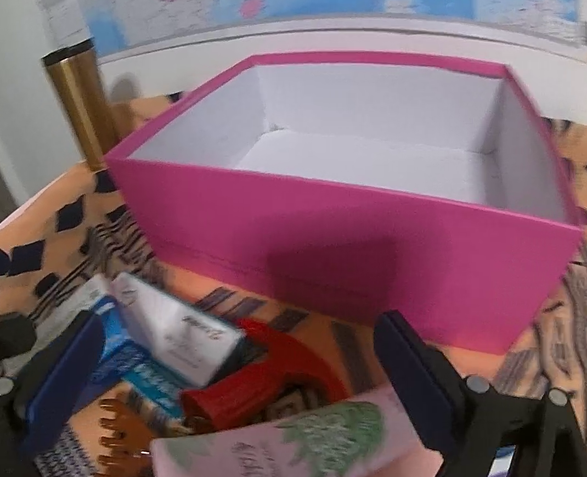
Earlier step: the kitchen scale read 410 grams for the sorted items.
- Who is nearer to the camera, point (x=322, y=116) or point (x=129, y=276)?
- point (x=129, y=276)
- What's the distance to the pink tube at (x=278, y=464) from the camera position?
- about 11.1 cm
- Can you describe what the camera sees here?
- An open, empty box with pink outer sides and a white inside sits on a patterned cloth in tan and dark tones. In front of it is a jumble of small items, including something red, a pale pink tube-like item and some blue and white things. Dark gripper fingers show at the lower left and right edges, and a gold-brown cylinder stands at the upper left.
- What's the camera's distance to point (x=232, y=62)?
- about 42.0 cm
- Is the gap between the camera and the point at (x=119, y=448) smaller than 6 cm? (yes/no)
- no
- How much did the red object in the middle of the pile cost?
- I can't tell its price from a photo.
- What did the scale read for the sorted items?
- 410 grams
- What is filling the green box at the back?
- The box is pink, and it's empty.
